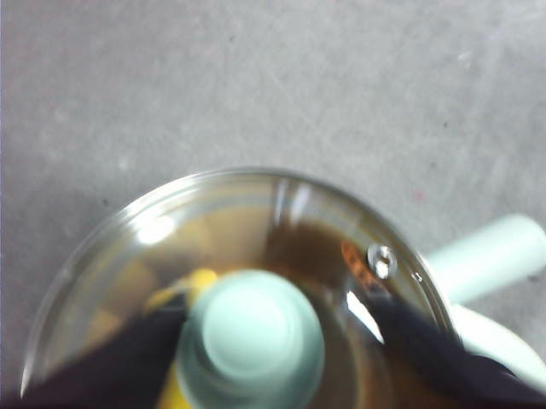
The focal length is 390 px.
Where along the depth axis is the knob at pixel (252, 336), counting from the camera?
A: 18.7 cm
B: 10.6 cm
B: 10.6 cm
Which sits closer to the camera, the spot at (95, 239) or the spot at (193, 42), in this frame?
A: the spot at (95, 239)
B: the spot at (193, 42)
A: the spot at (95, 239)
How far does the camera sit from the spot at (224, 72)?
A: 4.0 cm
B: 40.0 cm
C: 8.6 cm
D: 18.6 cm
B: 40.0 cm
How much distance separates the camera from the spot at (40, 339)?
A: 25.6 cm
B: 13.8 cm
C: 47.5 cm
B: 13.8 cm
Please verify whether the lens is less than 60 cm from the spot at (458, 147).
A: No
B: Yes
B: Yes
How far is the spot at (16, 77) from me, looking through this camera?
A: 16.9 cm
B: 57.7 cm
C: 25.4 cm
D: 38.3 cm
D: 38.3 cm
What's the depth to the spot at (434, 172)?
A: 35.6 cm
B: 60.7 cm
A: 35.6 cm
